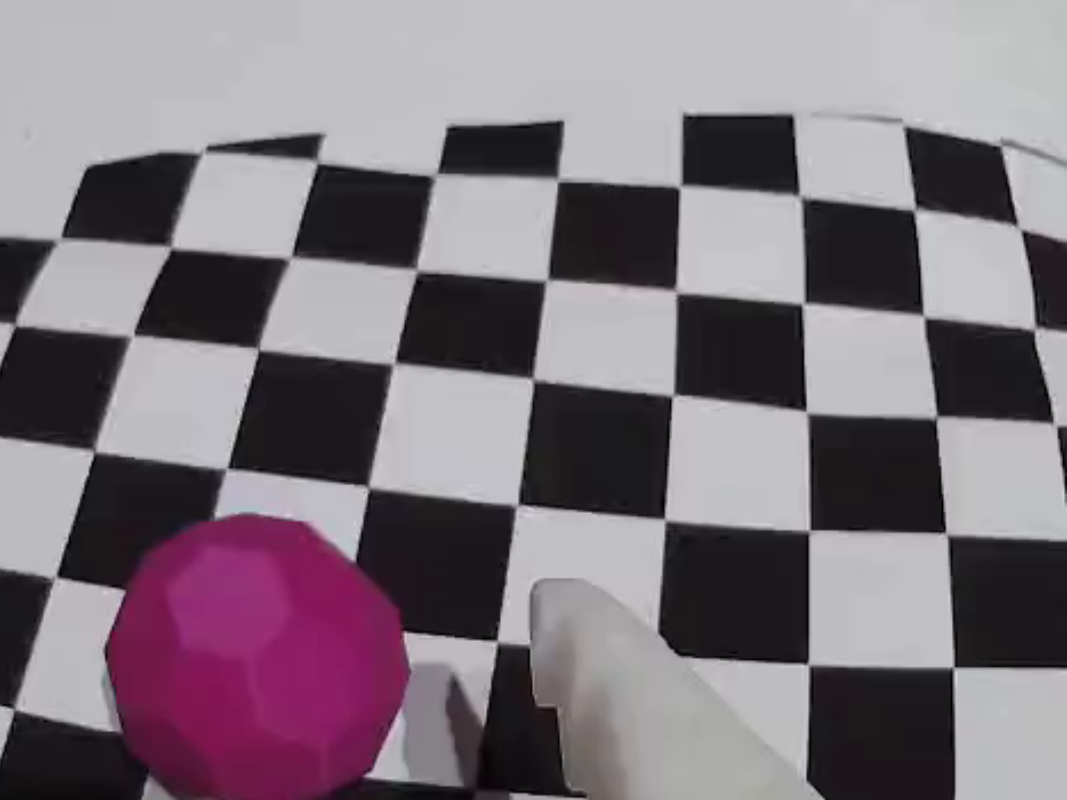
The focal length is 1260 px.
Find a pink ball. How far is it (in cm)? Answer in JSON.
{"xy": [257, 657], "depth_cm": 12.3}
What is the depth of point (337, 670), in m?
0.126
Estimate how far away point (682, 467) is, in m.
0.168
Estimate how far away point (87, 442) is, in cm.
17.6
